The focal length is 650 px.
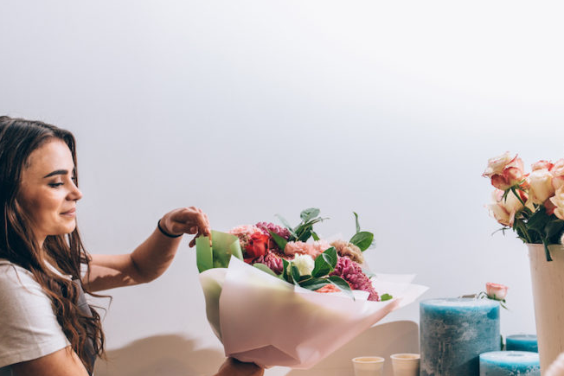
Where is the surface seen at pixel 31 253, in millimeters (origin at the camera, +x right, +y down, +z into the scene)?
(-489, 129, 1305)

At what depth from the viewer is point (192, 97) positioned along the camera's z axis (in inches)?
70.2

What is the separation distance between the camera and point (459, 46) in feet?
5.91

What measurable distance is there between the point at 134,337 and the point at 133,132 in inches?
21.4

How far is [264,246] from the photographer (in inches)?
51.2

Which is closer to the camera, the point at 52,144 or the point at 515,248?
the point at 52,144

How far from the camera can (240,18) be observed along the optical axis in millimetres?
1798

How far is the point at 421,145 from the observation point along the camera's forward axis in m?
1.80

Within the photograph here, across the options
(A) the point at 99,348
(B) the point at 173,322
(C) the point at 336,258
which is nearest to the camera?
(C) the point at 336,258

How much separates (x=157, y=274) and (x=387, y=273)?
61 cm

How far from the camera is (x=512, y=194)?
3.91ft

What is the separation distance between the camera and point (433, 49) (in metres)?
1.80

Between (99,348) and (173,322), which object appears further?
(173,322)

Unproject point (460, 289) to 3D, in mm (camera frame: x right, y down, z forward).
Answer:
(495, 283, 1791)

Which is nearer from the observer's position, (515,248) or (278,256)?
(278,256)

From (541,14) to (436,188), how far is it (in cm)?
57

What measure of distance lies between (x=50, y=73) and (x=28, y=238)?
62 cm

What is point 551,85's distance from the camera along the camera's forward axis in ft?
5.88

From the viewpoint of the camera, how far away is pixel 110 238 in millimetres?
1759

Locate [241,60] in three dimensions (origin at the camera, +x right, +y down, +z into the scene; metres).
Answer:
(-0.11, -0.35, 1.80)

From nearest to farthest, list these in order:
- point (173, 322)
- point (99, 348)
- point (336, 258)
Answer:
point (336, 258)
point (99, 348)
point (173, 322)

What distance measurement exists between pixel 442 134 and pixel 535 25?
401mm

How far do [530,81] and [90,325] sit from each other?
1.30m
